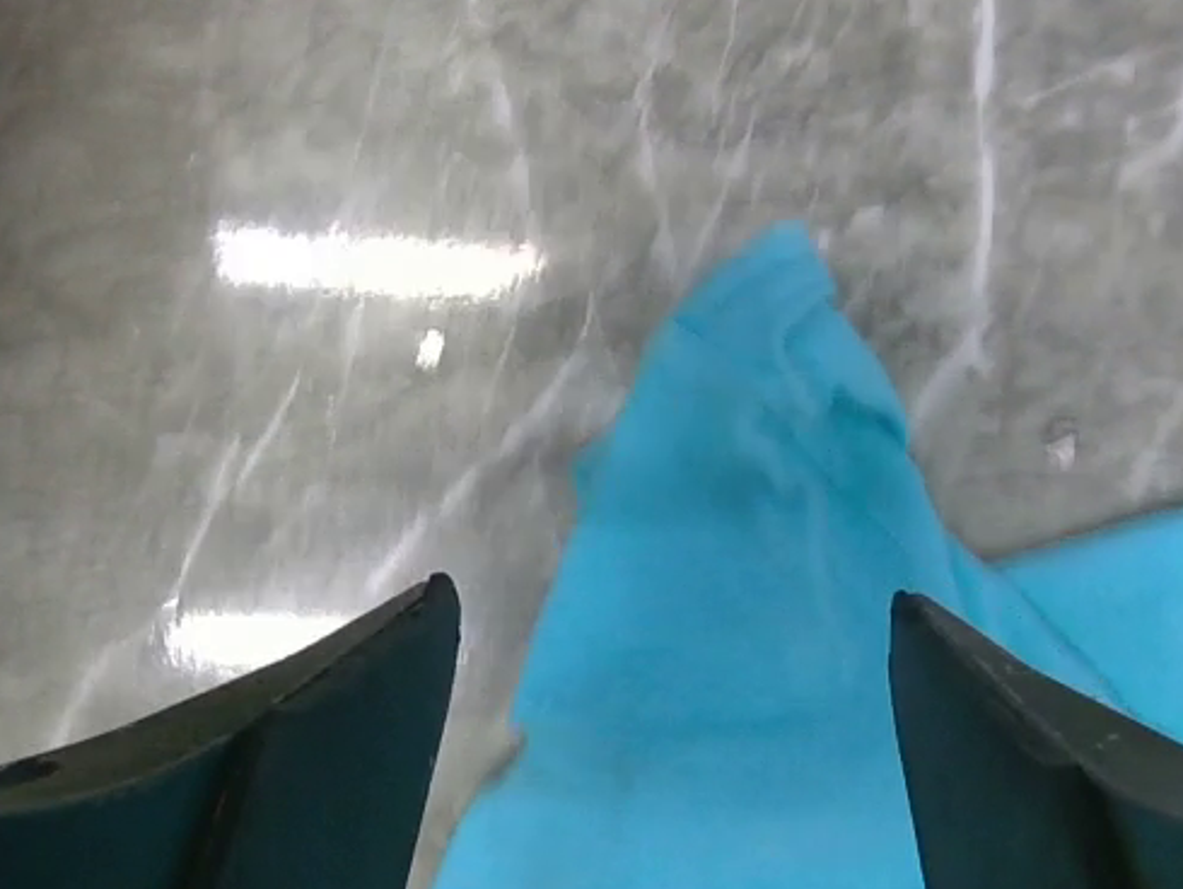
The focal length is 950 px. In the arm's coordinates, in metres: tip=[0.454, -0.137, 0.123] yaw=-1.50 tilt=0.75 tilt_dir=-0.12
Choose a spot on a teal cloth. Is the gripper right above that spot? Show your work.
Teal cloth: at (694, 846)
Going straight down, the gripper lands at: (621, 502)
Error right in the image ≈ 0.020 m
Error up in the image ≈ -0.098 m
Image right, in the arm's axes = (cos(yaw), sin(yaw)) = (cos(-1.50), sin(-1.50)) = (0.071, -0.997)
Image up, in the arm's axes = (-sin(yaw), cos(yaw)) = (0.997, 0.071)
Move = error right × image right + error up × image up = 0.020 × (0.071, -0.997) + (-0.098) × (0.997, 0.071) = (-0.096, -0.027) m
Goal = tip + move = (0.454, -0.137) + (-0.096, -0.027) = (0.358, -0.164) m
Distance to move = √((-0.096)² + (-0.027)²) = 0.100 m
Lined up (within 0.02 m)? 0.100 ≥ 0.02, so no
